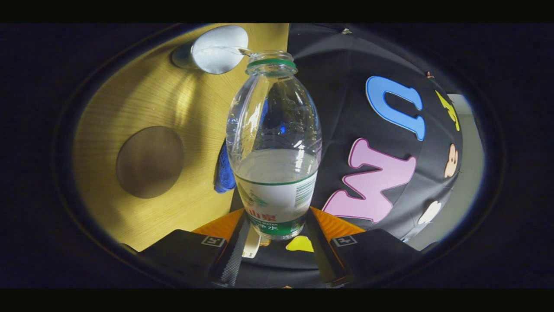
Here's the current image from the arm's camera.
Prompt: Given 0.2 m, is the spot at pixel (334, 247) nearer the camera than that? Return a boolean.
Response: true

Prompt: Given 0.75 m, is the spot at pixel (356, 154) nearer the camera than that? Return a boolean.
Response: true

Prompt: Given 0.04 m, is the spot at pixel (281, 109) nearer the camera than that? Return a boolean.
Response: false

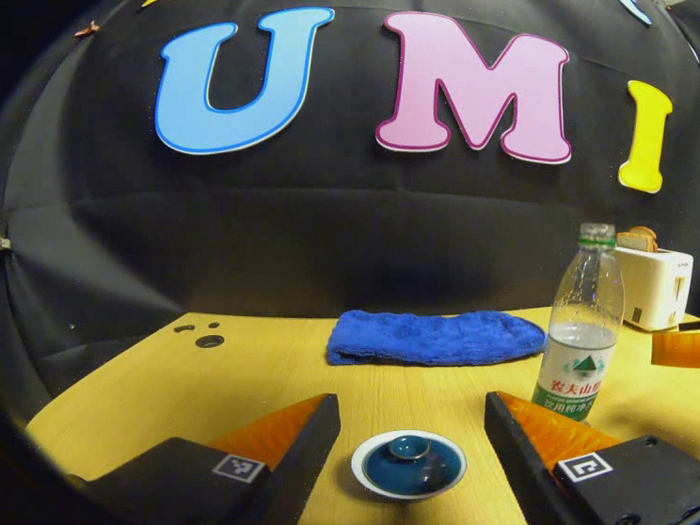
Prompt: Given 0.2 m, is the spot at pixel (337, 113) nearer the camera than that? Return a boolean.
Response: false

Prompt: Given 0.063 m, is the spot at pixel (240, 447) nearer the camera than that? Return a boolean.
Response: false

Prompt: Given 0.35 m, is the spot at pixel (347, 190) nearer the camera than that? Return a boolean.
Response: false

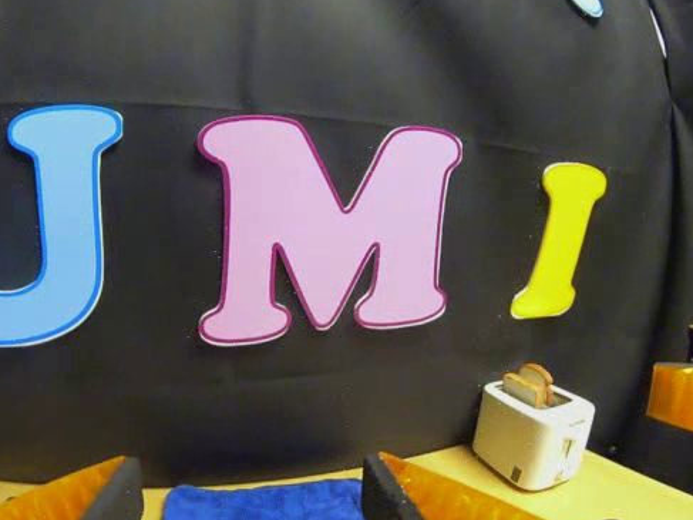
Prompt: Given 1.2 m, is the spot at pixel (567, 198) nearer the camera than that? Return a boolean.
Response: true

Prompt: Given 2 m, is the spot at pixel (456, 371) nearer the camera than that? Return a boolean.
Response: true

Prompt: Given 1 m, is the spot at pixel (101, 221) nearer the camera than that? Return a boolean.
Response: true

